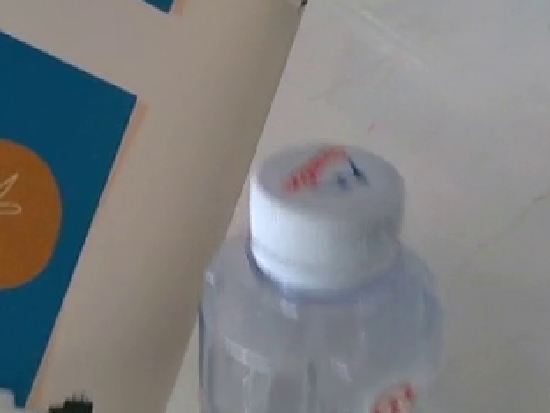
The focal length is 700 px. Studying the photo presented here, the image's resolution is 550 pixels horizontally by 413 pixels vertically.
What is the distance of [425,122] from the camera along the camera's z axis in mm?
565

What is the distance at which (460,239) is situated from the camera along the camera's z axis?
48.6 centimetres

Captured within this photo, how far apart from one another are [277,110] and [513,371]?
457 mm

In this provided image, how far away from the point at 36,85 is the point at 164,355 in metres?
0.344

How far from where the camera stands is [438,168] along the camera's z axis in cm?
53.2

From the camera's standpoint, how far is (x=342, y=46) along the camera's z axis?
0.726 m

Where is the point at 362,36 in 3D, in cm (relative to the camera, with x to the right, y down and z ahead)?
(8.6, -16.8, 69.9)

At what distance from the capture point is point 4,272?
0.729 m

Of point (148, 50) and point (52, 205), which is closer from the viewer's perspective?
point (52, 205)

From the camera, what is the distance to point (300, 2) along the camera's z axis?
0.907 metres

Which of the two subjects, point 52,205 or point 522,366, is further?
point 52,205

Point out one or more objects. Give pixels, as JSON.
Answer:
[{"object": "clear bottle", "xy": [319, 375]}]

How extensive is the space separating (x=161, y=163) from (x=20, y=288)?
8.54 inches

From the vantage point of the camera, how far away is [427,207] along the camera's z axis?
1.722 feet

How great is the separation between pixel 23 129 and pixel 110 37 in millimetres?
147

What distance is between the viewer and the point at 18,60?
739 millimetres

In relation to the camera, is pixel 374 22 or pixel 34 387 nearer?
pixel 374 22

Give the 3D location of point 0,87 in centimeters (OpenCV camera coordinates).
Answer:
(-29.2, -12.7, 72.9)
